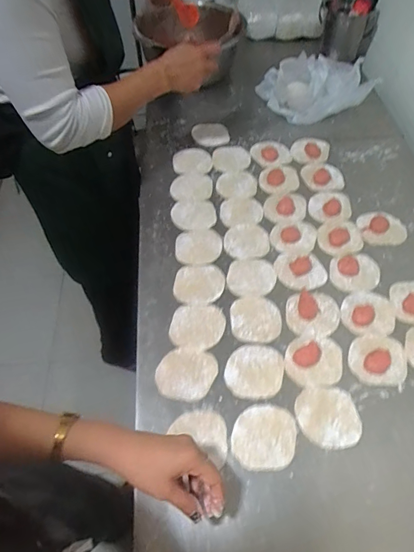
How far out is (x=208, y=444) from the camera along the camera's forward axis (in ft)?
1.716

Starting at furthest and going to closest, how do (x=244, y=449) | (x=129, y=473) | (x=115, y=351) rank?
1. (x=115, y=351)
2. (x=244, y=449)
3. (x=129, y=473)

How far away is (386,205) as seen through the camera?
0.782m

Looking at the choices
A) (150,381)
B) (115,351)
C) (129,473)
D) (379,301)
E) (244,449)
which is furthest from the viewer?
(115,351)

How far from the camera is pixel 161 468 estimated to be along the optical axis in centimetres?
40.7

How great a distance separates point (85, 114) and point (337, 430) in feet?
1.979

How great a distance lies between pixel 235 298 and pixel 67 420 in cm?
34.1

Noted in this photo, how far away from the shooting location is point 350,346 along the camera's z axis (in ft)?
1.980

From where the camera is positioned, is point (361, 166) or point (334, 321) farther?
point (361, 166)

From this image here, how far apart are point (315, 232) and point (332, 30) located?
0.646 metres

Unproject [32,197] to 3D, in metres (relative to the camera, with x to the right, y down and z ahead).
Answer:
(-0.429, -0.193, 0.958)

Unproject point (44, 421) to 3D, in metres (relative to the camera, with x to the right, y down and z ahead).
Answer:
(-0.165, 0.148, 0.396)

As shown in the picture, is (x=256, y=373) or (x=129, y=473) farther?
(x=256, y=373)

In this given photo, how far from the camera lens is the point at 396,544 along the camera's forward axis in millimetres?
451

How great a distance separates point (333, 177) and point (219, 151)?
261 mm

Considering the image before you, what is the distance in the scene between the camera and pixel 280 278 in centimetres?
68.5

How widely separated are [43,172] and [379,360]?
0.759 metres

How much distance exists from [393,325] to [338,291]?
0.101 metres

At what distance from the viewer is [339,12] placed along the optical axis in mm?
1009

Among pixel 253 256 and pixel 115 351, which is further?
pixel 115 351

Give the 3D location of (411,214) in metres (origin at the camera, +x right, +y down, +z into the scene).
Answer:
(0.401, -0.121, 0.764)

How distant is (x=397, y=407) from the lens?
1.800 ft

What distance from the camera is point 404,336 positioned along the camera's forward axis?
2.018ft
